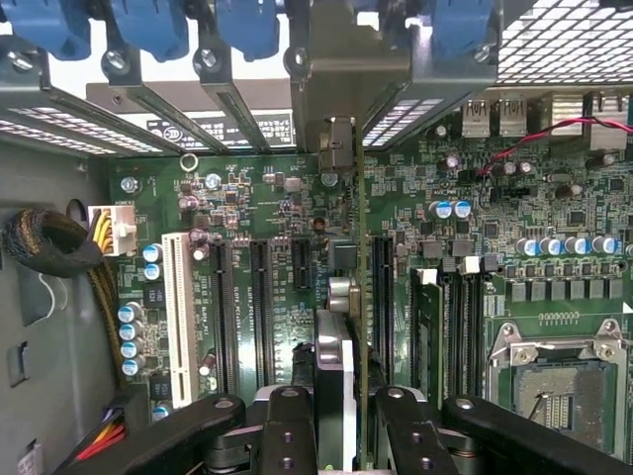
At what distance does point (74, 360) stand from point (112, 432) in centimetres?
3.7

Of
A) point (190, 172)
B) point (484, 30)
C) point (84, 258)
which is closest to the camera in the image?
point (484, 30)

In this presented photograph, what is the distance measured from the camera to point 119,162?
19.3 centimetres

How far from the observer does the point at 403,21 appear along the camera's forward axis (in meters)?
0.08

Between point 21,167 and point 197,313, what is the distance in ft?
0.32

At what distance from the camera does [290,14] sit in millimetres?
81

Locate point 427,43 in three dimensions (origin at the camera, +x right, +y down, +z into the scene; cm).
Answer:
(2.4, -4.3, 8.4)

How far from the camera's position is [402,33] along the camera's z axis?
8.4 centimetres

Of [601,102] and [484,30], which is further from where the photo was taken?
[601,102]

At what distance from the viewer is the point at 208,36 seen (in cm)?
8.2

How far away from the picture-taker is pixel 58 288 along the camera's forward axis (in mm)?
156

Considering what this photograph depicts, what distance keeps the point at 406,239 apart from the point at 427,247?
0.01 meters

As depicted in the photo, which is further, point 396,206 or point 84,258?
point 396,206

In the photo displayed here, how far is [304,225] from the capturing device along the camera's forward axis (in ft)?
0.65

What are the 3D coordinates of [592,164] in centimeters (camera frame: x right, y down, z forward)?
(14.0, -3.9, 19.5)

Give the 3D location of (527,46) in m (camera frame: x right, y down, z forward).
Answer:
(0.065, -0.060, 0.117)

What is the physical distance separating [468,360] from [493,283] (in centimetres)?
4.3

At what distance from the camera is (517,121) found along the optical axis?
0.18m

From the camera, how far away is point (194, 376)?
19.5 centimetres

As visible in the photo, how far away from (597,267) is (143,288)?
235 mm

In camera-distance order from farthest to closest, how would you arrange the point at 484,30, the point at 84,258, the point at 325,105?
the point at 84,258 > the point at 325,105 > the point at 484,30

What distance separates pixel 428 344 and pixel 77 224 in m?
0.17
